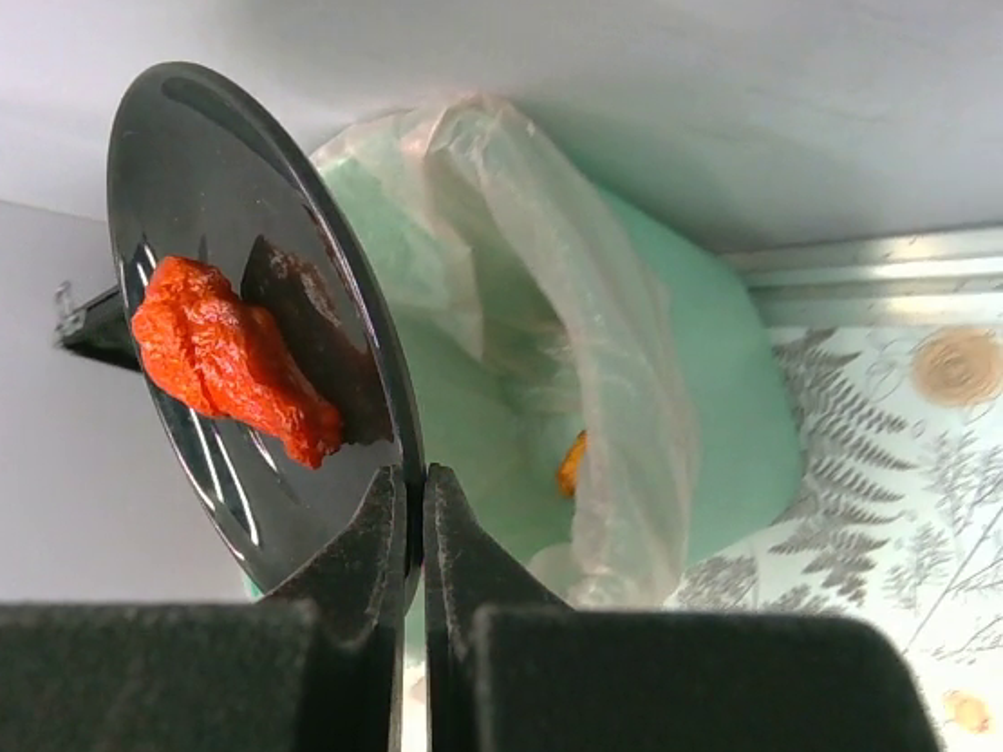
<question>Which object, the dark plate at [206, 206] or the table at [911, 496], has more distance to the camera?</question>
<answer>the table</answer>
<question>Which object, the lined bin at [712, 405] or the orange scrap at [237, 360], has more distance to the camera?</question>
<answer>the lined bin</answer>
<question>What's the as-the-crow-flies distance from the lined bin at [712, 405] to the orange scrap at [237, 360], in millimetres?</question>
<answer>210 millimetres</answer>
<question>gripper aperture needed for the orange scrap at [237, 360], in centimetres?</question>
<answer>3.1 centimetres</answer>
